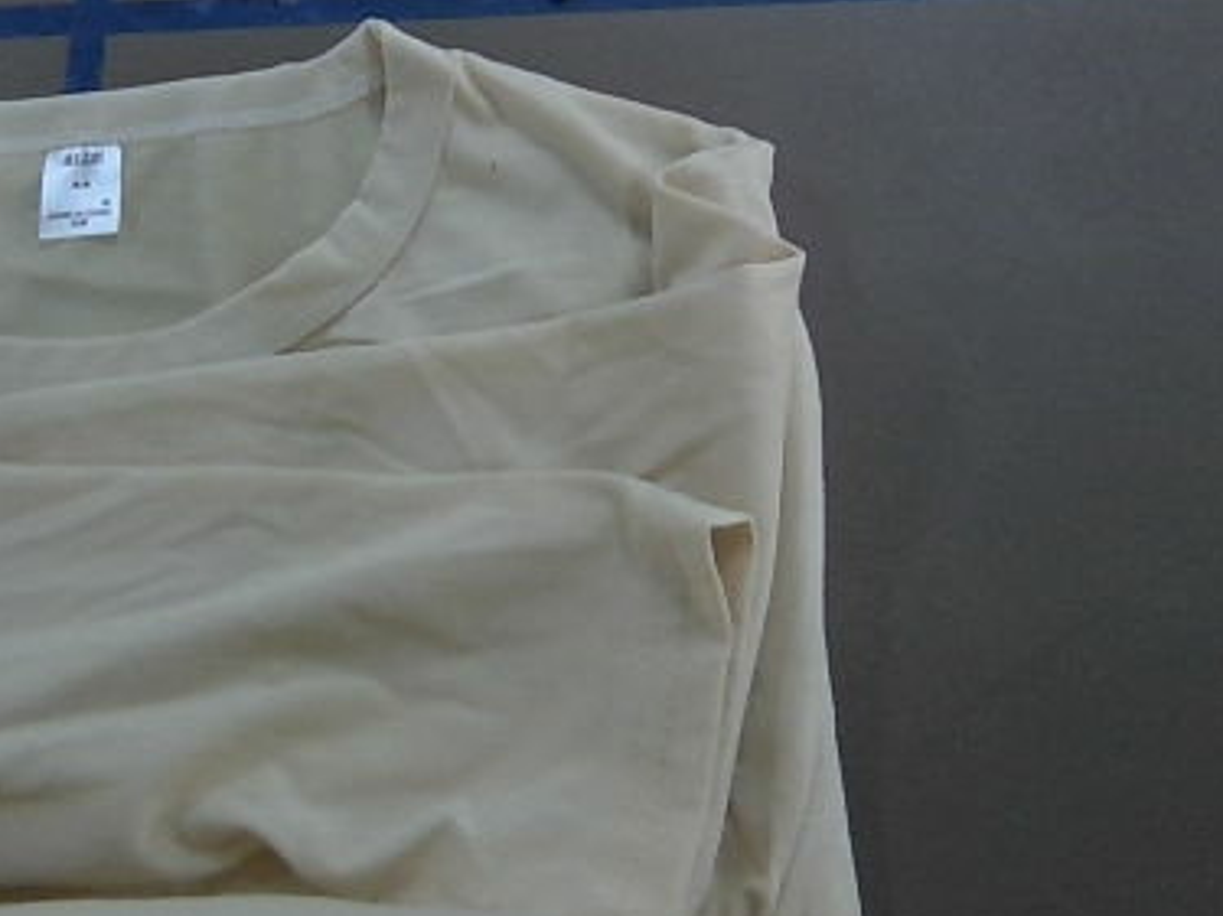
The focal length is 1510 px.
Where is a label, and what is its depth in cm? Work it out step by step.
Position in the image: (76, 200)
Endpoints: (79, 148), (79, 236)
Apparent size = 236 - 148 = 88 px
True size: about 2.4 cm
Distance = focal length * true size / apparent size = 1510 * 2.4 / 88 = 41.2 cm
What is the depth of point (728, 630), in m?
0.333
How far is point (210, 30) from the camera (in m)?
0.404
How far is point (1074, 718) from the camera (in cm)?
32.0
